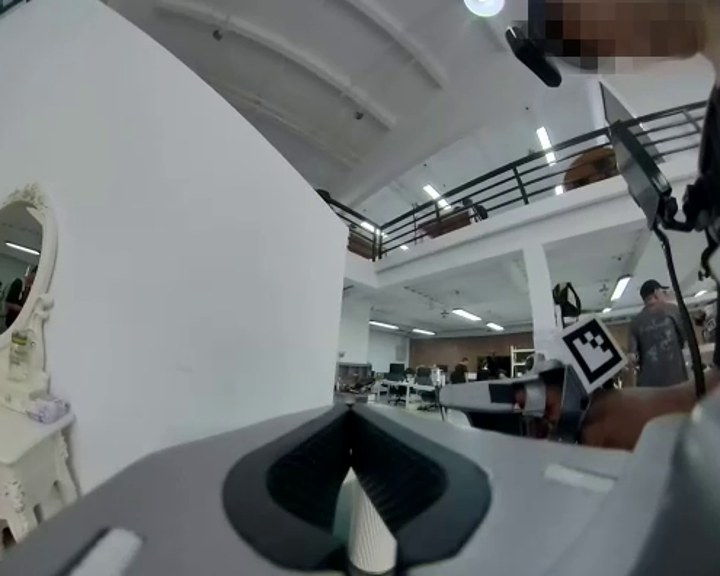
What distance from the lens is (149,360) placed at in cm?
62.9

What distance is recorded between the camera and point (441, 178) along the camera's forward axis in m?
5.36

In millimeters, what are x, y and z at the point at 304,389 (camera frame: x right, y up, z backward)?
(-285, -525, -1050)

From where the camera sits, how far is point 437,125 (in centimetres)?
350.1

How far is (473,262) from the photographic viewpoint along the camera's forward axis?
8.144ft

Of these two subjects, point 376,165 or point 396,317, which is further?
point 396,317

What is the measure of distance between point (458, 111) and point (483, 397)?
474.3 centimetres

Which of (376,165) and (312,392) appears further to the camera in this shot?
(376,165)

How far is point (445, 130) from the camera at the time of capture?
11.008 feet

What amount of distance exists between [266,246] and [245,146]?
65.0 centimetres

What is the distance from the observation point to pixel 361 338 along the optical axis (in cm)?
451.0

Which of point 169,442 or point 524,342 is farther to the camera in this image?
point 524,342

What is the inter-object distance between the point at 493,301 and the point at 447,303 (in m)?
1.01

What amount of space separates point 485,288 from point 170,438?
14.582 ft

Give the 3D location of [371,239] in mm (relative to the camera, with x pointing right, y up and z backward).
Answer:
(216, 901, -4015)

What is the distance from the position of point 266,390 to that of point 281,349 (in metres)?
0.21

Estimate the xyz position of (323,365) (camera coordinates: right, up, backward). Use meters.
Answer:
(-0.199, -0.428, -1.152)

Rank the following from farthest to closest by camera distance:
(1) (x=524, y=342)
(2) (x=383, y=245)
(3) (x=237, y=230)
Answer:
1. (1) (x=524, y=342)
2. (2) (x=383, y=245)
3. (3) (x=237, y=230)

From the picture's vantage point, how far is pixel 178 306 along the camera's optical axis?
75.1cm

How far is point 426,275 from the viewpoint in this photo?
117.17 inches

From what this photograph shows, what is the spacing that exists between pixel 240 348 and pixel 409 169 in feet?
14.42

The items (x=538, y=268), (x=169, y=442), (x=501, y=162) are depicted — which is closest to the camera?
(x=169, y=442)

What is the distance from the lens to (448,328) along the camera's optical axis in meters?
6.25
